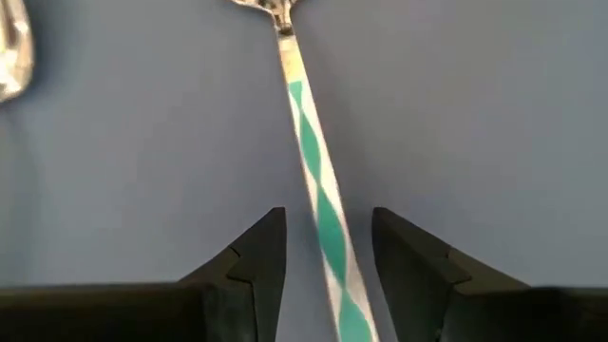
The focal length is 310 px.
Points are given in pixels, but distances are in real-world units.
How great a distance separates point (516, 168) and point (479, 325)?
0.079 m

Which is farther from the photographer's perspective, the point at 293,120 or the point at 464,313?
the point at 293,120

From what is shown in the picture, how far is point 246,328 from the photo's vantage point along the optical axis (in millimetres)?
54

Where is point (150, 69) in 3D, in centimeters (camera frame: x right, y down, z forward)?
(-6.2, -4.1, 12.5)

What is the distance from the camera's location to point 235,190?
0.406ft

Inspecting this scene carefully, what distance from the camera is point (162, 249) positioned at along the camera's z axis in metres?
0.128

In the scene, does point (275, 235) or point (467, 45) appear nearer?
point (275, 235)

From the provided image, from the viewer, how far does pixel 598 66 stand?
10.8 centimetres

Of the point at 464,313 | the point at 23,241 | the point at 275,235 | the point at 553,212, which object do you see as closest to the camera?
the point at 464,313

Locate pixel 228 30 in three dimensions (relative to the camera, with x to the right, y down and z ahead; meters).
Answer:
(-0.029, -0.055, 0.121)

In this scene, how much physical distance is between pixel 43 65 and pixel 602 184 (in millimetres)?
225

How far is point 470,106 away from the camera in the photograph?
0.370 feet

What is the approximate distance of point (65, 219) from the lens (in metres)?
0.133

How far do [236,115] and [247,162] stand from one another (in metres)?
0.019

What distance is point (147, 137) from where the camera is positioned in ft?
0.416

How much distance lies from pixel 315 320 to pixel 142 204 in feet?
0.282

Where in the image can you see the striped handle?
(323, 214)

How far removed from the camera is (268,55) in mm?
120
